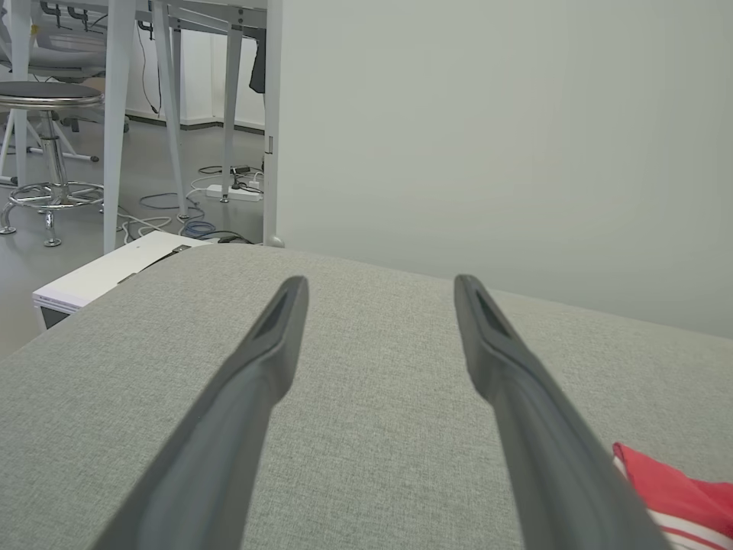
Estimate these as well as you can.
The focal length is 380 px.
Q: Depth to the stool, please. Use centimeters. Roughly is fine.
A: 98 cm
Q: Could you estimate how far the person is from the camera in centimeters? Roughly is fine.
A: can't see any person
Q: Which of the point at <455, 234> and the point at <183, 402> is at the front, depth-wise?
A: the point at <183, 402>
